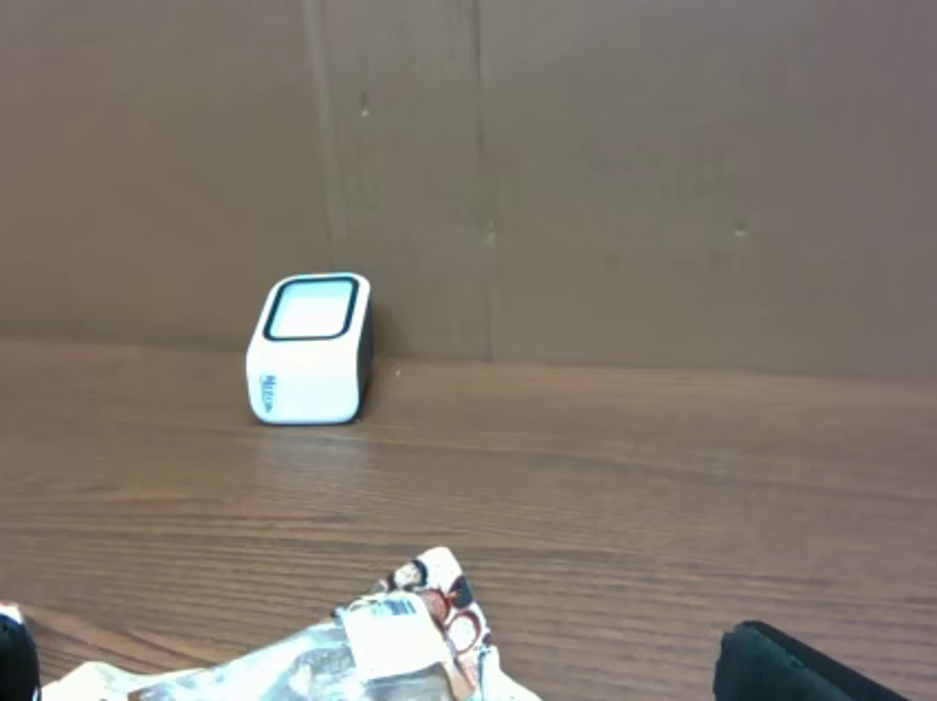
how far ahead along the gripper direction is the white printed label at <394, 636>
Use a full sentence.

Depth-wise, along the approach, the white printed label at <394, 636> lies in front of the fingers by 16.6 centimetres.

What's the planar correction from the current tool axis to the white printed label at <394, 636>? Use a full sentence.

To line the gripper up with the white printed label at <394, 636> in its own frame, it should move 0.5 centimetres right and 15.3 centimetres down.

